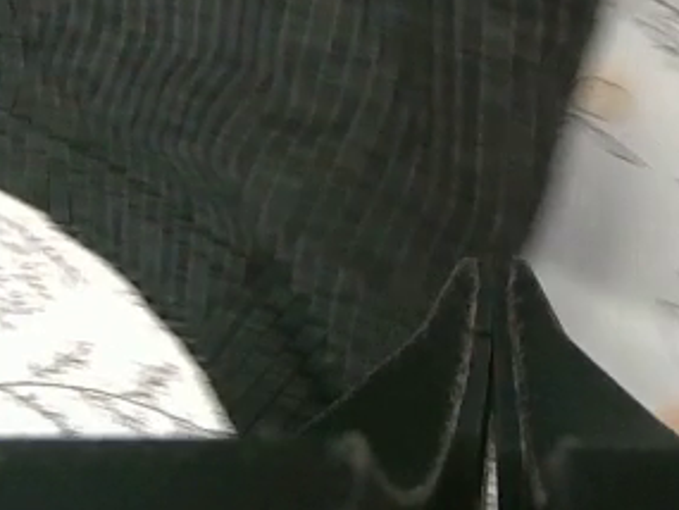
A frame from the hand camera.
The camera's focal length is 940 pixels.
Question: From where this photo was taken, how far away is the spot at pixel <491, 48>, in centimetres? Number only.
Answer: 17.4

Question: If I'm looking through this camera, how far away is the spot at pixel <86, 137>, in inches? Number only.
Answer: 9.0

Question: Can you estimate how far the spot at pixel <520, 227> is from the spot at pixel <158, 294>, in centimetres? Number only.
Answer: 9.5

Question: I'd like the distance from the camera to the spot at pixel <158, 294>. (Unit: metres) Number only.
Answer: 0.240

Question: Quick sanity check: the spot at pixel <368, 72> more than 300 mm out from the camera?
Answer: nope

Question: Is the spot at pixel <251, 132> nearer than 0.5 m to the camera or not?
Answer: yep

